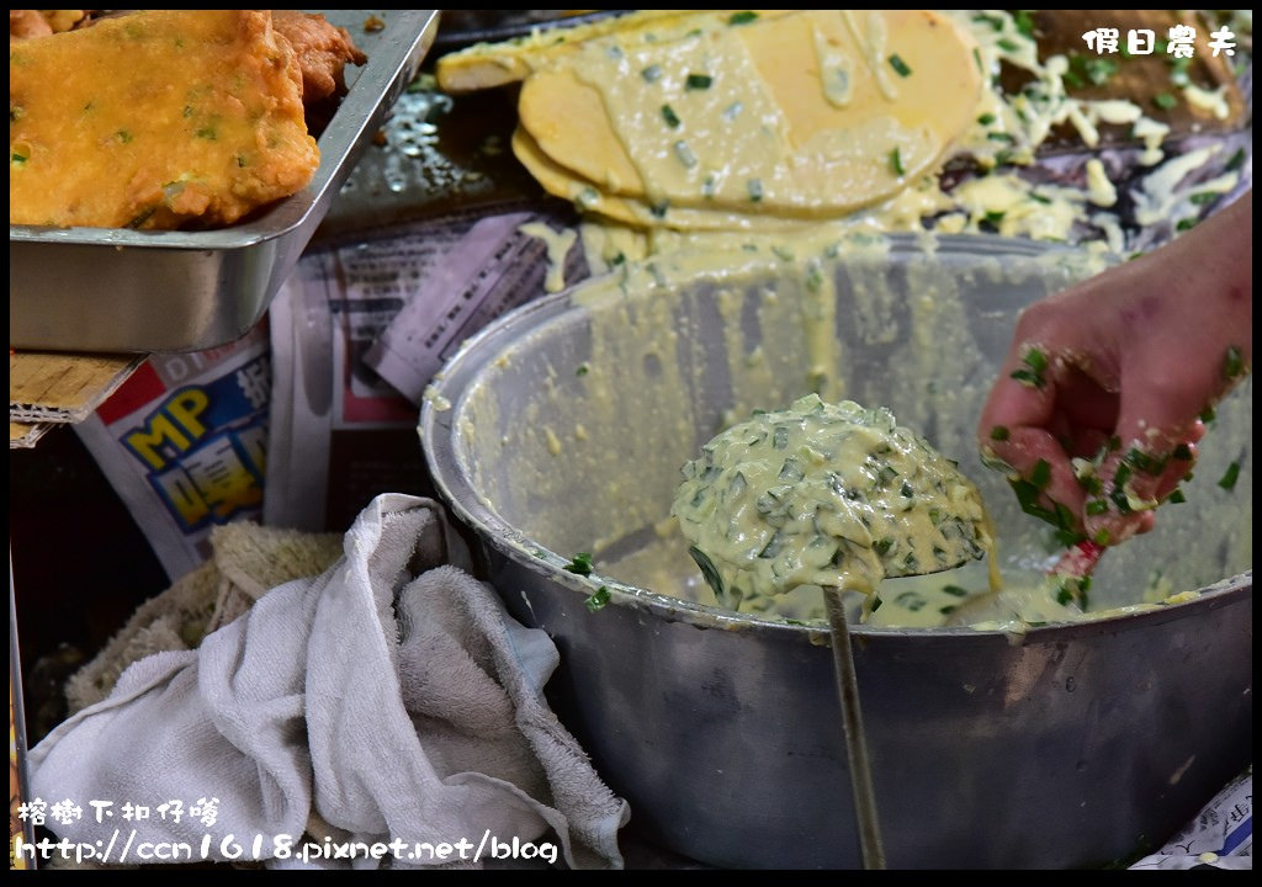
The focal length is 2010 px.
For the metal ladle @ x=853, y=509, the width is 12.6 cm.
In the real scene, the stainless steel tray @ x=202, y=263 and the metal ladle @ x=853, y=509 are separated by 29.4 cm, point to point.
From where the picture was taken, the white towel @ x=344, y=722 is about 90.7 cm away.
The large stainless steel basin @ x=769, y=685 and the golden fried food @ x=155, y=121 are 35.8 cm apart.
